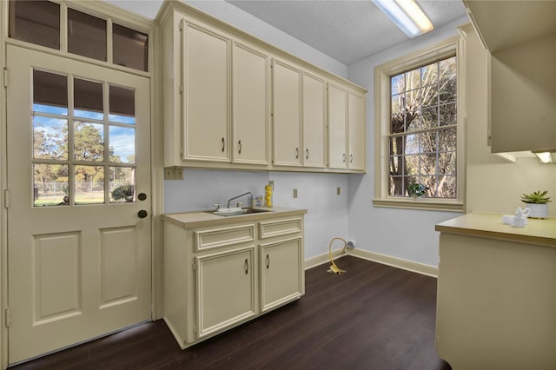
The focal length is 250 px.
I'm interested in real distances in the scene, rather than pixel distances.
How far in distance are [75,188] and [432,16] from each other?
3.92 meters

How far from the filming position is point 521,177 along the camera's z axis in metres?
2.06

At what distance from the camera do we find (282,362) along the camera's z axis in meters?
1.65

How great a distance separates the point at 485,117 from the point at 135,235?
3218mm

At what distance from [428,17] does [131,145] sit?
3.44 meters

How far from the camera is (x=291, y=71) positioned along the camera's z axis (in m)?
2.70

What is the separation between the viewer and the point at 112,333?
1.95 metres

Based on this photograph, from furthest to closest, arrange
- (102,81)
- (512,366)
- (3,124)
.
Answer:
(102,81) → (3,124) → (512,366)

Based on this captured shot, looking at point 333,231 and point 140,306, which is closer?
point 140,306

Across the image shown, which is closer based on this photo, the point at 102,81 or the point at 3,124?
the point at 3,124

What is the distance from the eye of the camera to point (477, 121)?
2.31 metres

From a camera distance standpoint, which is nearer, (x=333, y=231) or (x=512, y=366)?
(x=512, y=366)

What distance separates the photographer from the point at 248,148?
7.63 feet

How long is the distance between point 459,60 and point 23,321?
15.3 feet

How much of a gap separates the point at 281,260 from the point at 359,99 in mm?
2642

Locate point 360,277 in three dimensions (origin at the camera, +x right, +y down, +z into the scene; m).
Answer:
(1.01, 1.14, 3.07)

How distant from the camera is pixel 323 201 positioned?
365cm

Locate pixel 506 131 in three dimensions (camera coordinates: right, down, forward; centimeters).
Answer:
(115, -27, 126)

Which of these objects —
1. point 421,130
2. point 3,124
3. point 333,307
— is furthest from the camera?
point 421,130

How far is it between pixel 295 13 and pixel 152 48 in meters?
1.64

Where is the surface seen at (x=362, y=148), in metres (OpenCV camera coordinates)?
(1.26, -0.54, 3.73)

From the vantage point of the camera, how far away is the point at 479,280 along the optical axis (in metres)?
1.43

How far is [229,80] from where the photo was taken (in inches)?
86.0
